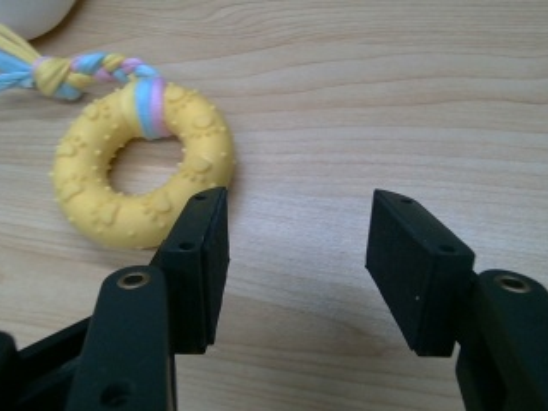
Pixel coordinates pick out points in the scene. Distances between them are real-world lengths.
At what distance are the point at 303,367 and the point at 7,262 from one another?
0.118 m

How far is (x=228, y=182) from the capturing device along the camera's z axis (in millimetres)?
137

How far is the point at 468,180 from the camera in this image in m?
0.143

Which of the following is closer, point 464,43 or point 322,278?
point 322,278

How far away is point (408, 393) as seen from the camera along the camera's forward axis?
11.3 centimetres

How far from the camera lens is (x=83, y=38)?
19.8 centimetres

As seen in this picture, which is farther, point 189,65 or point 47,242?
point 189,65

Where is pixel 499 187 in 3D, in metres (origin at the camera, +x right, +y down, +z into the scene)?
(0.085, -0.007, 0.141)

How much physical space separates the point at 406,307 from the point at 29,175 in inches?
6.25

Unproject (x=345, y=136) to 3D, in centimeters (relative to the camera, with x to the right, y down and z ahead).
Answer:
(3.0, -2.9, 15.6)

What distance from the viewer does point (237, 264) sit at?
13.4cm

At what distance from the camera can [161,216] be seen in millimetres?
123

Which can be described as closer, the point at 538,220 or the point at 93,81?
the point at 538,220

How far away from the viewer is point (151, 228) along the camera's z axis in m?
0.123

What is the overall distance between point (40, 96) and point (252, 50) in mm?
107

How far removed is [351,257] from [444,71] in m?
0.101

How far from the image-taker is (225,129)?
0.139 m

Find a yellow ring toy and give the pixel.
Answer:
(141, 168)
